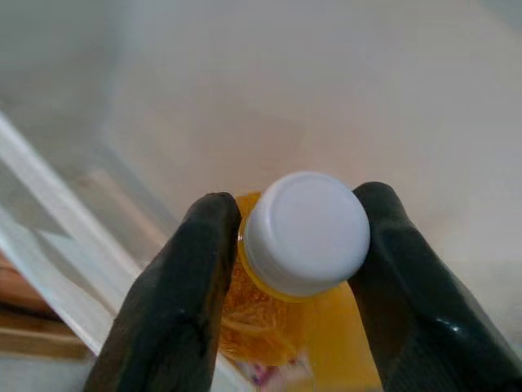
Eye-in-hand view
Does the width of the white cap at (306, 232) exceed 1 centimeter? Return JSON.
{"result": true}
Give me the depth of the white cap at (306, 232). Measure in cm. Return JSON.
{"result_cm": 7.3}
